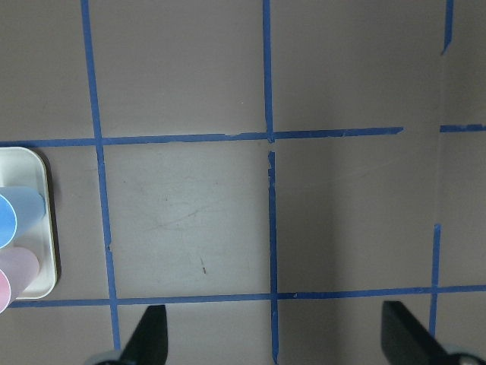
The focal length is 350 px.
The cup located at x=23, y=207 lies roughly 429 millimetres from the fingertips.
